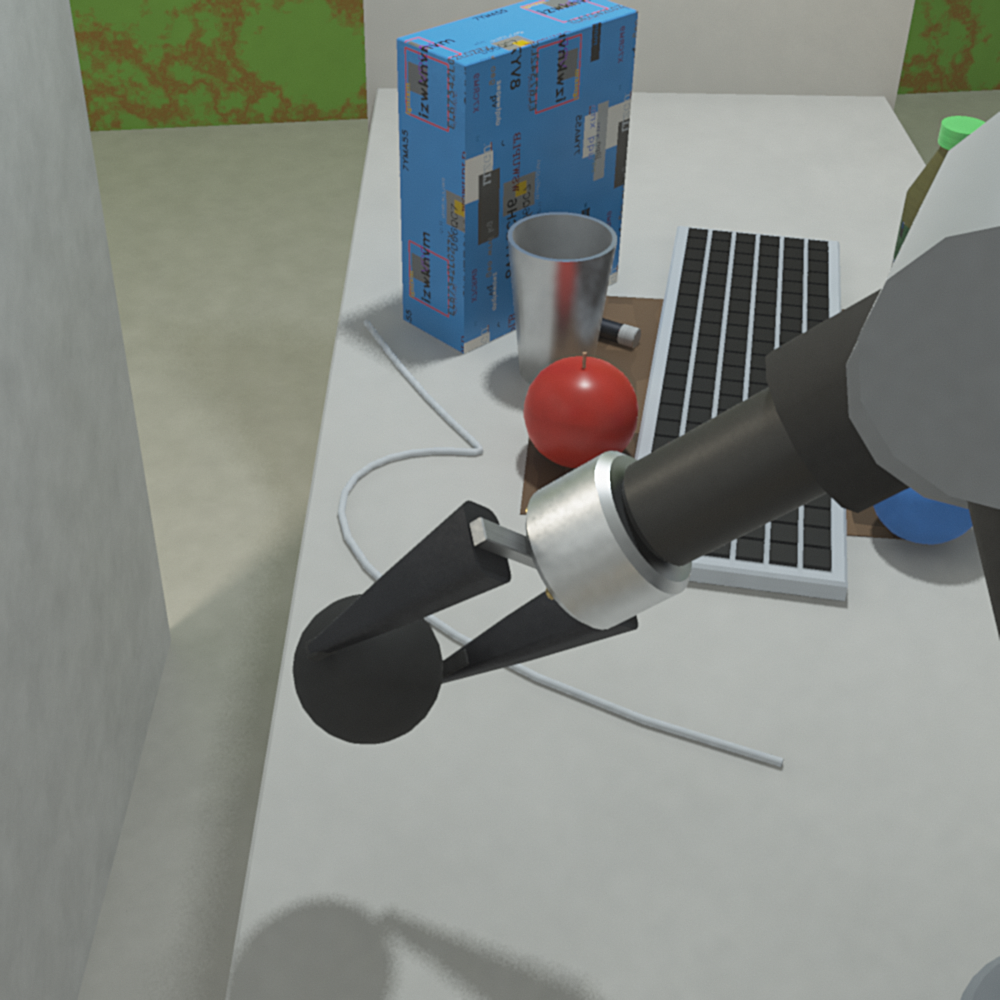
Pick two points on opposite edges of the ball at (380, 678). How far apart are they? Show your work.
Physical size ~ 6.0 cm
Endpoints: (297, 646), (435, 699)
Size in pixels = sqrt((435 - 297)**2 + (699 - 646)**2) = 148 px
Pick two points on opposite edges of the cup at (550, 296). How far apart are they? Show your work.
Physical size ~ 6.2 cm
Endpoints: (513, 300), (606, 292)
Size in pixels = sqrt((606 - 513)**2 + (300 - 292)**2) = 93 px
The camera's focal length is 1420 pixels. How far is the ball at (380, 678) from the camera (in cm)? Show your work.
Depth = focal length * physical size / size in pixels = 1420 * 6.0 / 148 = 57.6 cm
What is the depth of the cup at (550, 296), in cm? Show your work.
Depth = focal length * physical size / size in pixels = 1420 * 6.2 / 93 = 94.7 cm
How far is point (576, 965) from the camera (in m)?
0.610
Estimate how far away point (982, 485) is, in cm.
37.7
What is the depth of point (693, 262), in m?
1.096
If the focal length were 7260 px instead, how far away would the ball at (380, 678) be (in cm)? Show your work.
Depth = focal length * physical size / size in pixels = 7260 * 6.0 / 148 = 294.3 cm
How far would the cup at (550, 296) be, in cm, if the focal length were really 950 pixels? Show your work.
Depth = focal length * physical size / size in pixels = 950 * 6.2 / 93 = 63.3 cm
